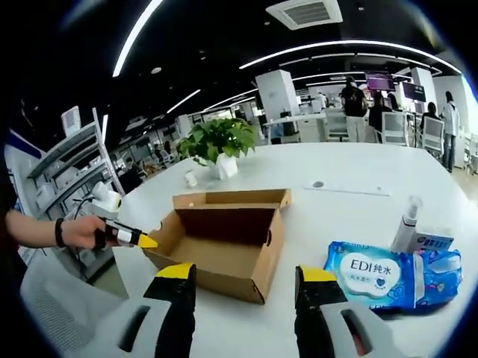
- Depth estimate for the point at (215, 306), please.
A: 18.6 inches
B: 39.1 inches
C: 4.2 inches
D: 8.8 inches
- D
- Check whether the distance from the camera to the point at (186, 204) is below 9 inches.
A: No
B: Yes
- A
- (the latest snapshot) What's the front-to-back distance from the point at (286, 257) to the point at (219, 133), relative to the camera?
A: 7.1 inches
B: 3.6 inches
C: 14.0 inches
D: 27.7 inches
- C
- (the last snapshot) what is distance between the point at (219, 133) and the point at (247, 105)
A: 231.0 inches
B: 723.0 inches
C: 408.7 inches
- A
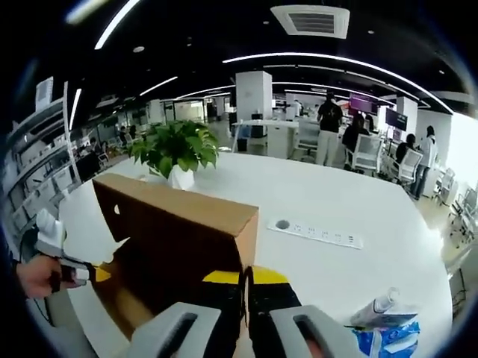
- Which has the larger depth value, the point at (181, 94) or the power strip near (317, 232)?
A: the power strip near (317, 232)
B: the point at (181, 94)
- B
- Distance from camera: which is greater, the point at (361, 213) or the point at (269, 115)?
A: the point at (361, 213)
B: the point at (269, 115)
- B
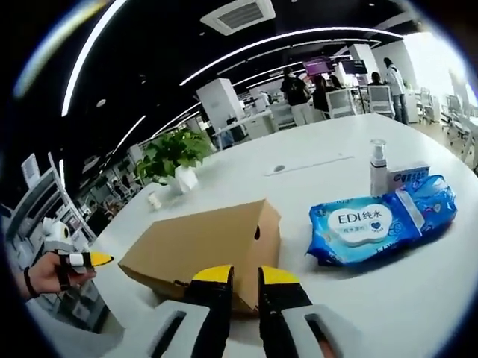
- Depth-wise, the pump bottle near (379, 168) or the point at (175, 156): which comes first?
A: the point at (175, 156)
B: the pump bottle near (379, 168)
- B
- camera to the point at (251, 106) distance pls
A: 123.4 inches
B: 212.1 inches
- B
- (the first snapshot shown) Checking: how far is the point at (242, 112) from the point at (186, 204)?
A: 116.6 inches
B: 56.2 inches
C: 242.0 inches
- C
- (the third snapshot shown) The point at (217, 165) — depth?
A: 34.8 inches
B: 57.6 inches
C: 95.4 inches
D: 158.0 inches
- A
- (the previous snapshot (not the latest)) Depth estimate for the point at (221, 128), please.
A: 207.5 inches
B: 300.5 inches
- A
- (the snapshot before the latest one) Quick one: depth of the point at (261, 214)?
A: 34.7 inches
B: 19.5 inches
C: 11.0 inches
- B
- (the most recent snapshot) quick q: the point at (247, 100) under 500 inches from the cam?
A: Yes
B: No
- A
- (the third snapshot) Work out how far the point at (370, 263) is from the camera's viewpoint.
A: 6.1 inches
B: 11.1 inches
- A
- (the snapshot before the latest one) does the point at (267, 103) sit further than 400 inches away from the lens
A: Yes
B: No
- B
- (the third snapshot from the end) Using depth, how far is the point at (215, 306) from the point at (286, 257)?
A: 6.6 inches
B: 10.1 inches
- A
